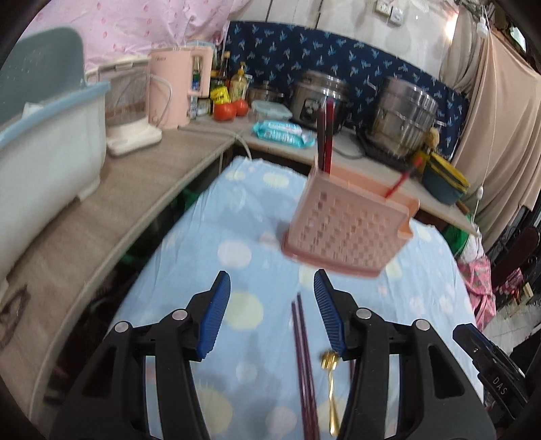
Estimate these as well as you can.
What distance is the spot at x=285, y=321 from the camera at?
approximately 0.238 m
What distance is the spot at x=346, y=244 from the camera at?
approximately 0.279 m
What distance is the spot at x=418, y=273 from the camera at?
approximately 0.355 m
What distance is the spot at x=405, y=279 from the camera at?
approximately 0.334 m
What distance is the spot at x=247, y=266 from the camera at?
approximately 0.286 m
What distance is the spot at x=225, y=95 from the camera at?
approximately 0.786 m
